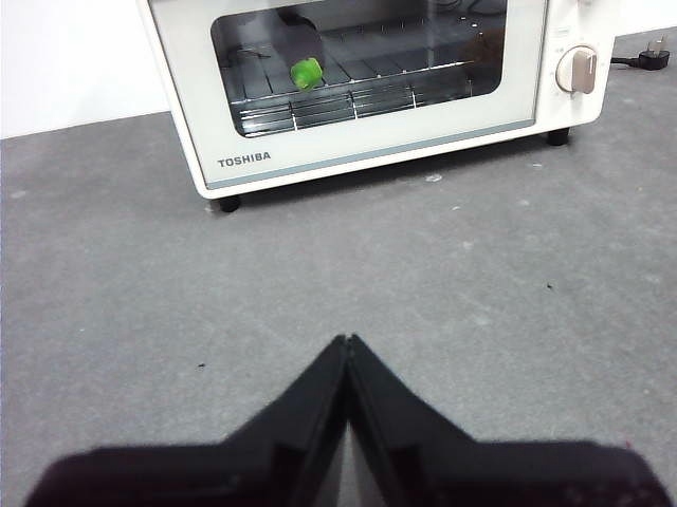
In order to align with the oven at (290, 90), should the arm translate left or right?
left
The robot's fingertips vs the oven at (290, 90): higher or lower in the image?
lower
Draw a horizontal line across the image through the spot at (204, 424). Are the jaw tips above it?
yes
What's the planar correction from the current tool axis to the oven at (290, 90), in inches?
1.8 to the left, 2.4 up
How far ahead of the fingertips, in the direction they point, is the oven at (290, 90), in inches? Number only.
11.3
